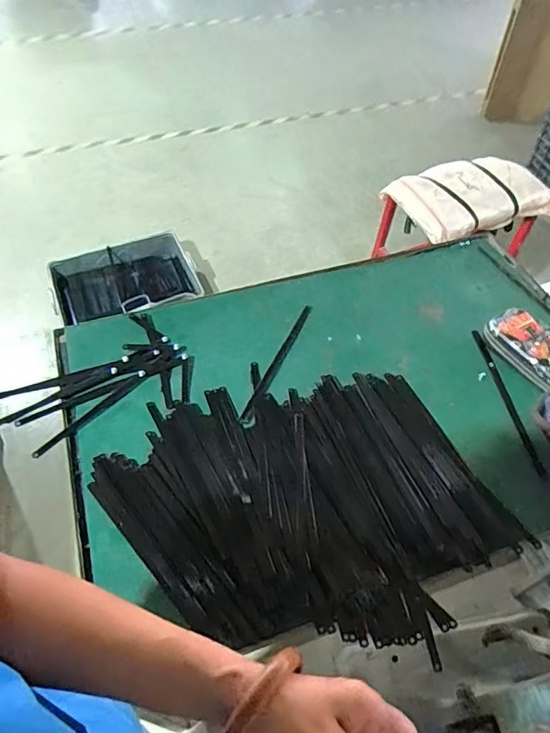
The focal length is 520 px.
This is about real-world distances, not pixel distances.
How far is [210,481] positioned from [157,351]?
29.2 cm

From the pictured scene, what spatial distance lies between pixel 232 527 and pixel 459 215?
1187 millimetres

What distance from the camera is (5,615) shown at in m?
0.380

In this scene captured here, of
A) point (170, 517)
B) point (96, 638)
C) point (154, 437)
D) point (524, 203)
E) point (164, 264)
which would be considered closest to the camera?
point (96, 638)

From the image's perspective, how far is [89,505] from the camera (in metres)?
0.782

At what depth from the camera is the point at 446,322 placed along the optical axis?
1055 mm

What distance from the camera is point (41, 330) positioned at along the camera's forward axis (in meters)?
2.276

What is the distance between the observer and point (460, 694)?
1135 mm

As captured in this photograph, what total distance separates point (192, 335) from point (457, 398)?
1.677 ft

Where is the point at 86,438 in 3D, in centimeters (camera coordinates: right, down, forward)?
(-31.3, 11.9, 85.6)

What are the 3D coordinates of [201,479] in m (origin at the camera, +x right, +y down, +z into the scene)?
(-0.115, 0.177, 0.808)

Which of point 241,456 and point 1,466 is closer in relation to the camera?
point 241,456

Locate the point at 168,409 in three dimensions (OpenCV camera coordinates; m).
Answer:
(-0.187, 0.076, 0.904)

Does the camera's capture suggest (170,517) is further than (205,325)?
No

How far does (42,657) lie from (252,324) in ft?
2.345

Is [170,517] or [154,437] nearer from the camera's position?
[170,517]

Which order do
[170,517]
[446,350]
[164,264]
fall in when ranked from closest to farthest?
[170,517] < [446,350] < [164,264]

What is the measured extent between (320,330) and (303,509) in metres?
0.379

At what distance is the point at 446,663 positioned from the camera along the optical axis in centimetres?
128.9

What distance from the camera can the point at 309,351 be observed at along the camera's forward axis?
3.220 feet

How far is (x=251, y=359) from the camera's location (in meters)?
0.961

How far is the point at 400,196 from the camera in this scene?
1.660 meters

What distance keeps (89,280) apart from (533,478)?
212.3 cm
